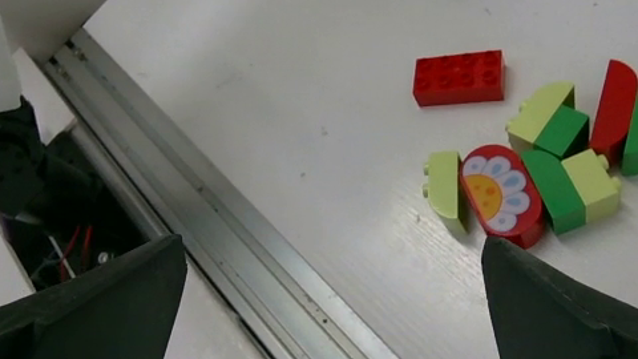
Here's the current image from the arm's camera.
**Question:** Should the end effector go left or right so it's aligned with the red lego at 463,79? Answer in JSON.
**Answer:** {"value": "right"}

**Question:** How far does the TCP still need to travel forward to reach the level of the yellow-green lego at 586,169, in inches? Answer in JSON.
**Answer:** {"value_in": 4.7}

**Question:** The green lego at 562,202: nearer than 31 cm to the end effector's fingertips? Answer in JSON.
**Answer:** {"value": true}

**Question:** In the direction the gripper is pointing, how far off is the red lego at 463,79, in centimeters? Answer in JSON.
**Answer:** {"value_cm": 21.4}

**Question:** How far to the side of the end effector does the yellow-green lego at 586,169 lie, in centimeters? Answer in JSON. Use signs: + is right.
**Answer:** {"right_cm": 14.0}

